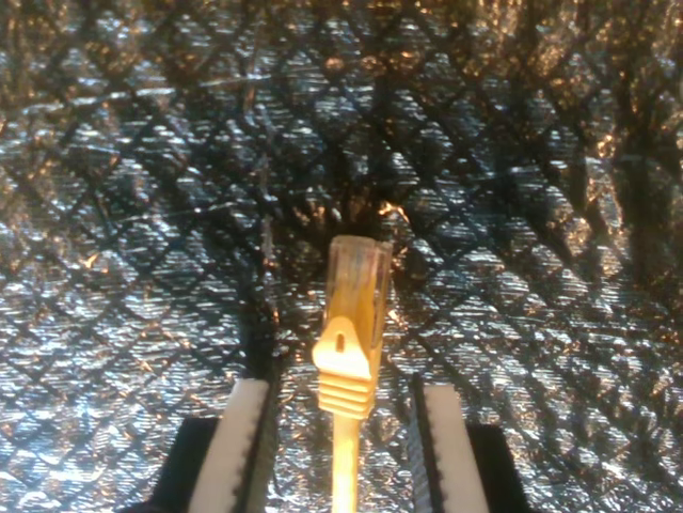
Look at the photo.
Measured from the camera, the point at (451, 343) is 5.7 in away.
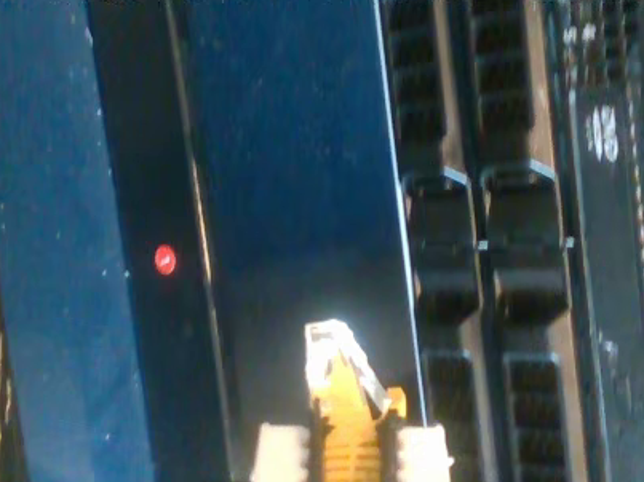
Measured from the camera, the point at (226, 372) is 14.8 in away.
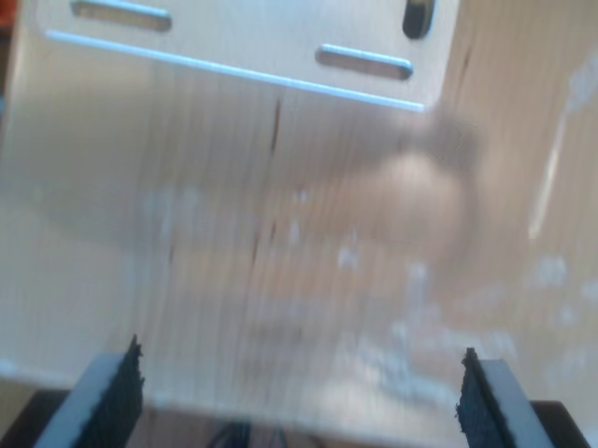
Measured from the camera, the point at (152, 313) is 7.7 in away.
